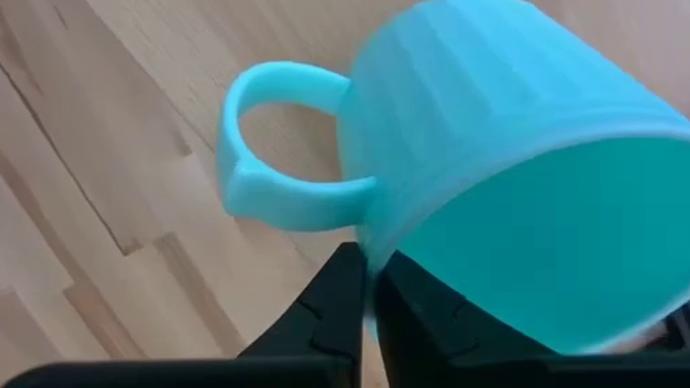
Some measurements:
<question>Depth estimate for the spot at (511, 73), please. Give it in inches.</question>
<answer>Maybe 3.8 inches.</answer>
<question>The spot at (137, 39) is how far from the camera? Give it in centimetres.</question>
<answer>Roughly 31.5 centimetres from the viewpoint.</answer>
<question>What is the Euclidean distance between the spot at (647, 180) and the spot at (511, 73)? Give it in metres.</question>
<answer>Estimated: 0.055 metres.</answer>
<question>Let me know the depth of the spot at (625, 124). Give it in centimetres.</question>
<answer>Somewhere near 7.9 centimetres.</answer>
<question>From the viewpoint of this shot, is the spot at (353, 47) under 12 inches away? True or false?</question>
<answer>True.</answer>
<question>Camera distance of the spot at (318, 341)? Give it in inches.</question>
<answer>The camera is 2.4 inches from the spot at (318, 341).</answer>
